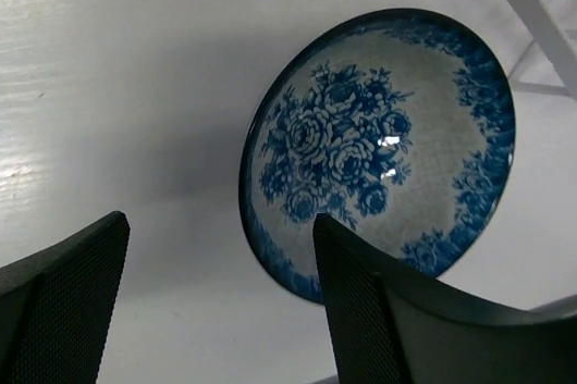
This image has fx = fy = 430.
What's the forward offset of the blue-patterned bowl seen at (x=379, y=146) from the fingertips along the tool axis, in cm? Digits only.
6.1

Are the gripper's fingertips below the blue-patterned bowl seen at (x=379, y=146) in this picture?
yes

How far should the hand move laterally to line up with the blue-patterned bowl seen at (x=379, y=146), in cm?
right: 7.5

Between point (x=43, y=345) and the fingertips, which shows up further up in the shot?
the fingertips

